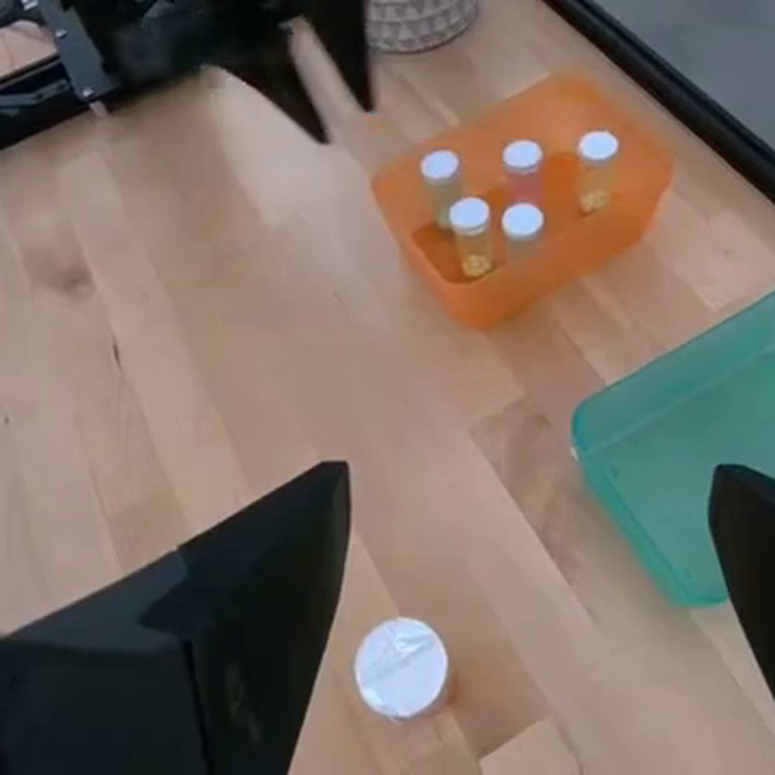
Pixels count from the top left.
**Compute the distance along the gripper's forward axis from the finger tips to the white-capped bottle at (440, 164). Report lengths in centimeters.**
43.4

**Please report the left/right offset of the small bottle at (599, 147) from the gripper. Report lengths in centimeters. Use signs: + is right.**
8.4

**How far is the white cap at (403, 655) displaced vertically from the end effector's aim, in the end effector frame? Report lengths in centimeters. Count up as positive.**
-18.7

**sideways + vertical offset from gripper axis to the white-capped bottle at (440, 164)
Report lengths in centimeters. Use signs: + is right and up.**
(-3.0, 2.7)

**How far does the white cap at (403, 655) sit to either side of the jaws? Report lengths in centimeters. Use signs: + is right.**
-4.1

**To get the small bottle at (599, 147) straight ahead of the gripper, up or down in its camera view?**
up

